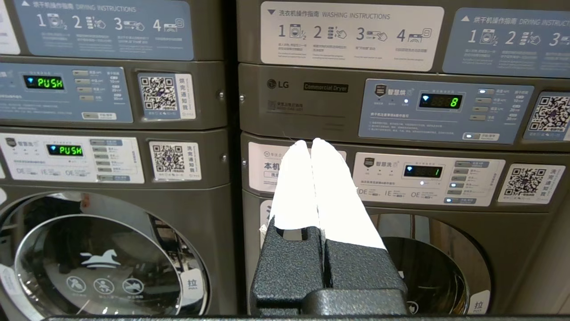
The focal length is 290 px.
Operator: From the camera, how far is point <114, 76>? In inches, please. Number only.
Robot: 20.6
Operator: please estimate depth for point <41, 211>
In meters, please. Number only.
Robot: 0.657
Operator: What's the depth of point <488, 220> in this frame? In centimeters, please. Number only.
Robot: 60.4
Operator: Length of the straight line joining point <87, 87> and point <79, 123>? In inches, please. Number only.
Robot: 3.0
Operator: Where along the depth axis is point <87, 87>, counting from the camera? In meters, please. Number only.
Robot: 0.530
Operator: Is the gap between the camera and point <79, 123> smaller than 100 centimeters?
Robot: yep
